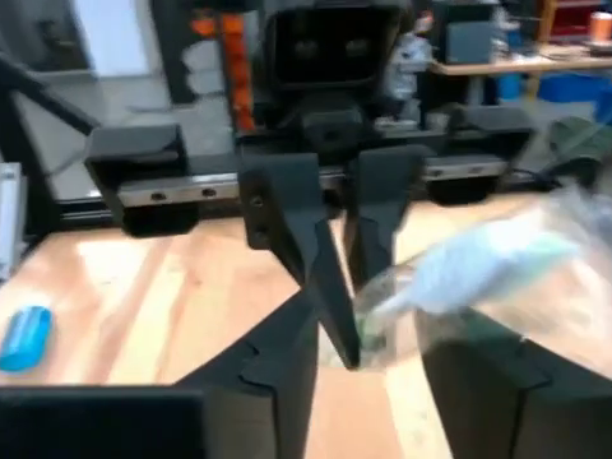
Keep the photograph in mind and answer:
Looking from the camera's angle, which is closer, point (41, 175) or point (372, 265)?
point (372, 265)

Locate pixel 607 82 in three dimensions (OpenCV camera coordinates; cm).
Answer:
(222.2, -108.7, 288.5)

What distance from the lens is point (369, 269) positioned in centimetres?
14.5

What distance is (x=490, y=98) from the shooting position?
7.592 feet

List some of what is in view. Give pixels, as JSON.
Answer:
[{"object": "wrapped brush", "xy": [478, 273]}]

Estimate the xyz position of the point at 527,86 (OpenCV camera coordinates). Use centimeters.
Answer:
(175.9, -114.1, 315.6)

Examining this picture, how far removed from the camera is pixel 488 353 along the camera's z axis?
2.63 inches

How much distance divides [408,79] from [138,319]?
1.912 metres

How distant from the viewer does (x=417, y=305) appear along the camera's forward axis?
0.091 meters

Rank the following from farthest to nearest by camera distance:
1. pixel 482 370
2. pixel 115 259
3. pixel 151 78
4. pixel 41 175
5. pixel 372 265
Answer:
pixel 151 78, pixel 41 175, pixel 115 259, pixel 372 265, pixel 482 370

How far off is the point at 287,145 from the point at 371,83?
0.144 ft

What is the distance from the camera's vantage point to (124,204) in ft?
0.554

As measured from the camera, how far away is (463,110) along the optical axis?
0.170 meters

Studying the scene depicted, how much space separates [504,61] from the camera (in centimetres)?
195.0

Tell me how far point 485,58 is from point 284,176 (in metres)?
2.151

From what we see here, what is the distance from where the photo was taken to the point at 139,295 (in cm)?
45.7

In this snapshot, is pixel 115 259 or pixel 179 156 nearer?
pixel 179 156

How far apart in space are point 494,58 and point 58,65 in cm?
454.1
